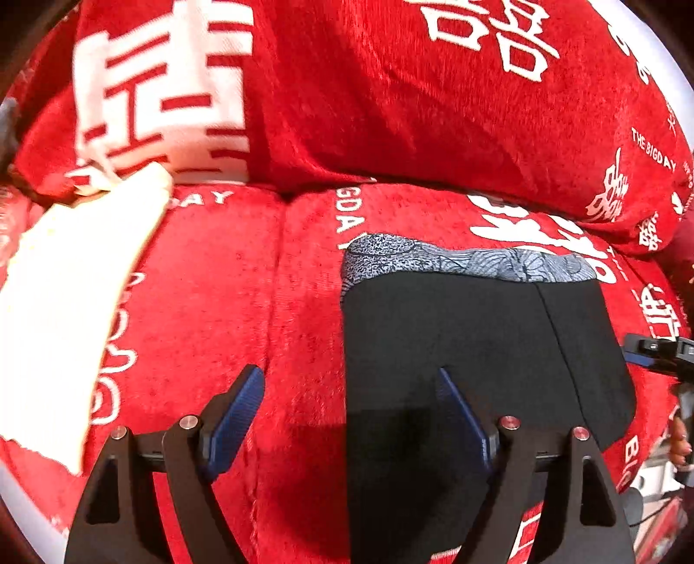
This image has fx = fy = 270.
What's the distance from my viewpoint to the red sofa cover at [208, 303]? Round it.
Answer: ~23cm.
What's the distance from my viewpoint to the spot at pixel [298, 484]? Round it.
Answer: ~16cm.
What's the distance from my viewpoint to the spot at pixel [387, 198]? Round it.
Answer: ~34cm.
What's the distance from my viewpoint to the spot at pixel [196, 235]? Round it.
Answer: ~27cm.
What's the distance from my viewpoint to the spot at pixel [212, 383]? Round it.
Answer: ~19cm.
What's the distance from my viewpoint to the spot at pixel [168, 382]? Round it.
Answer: ~18cm.
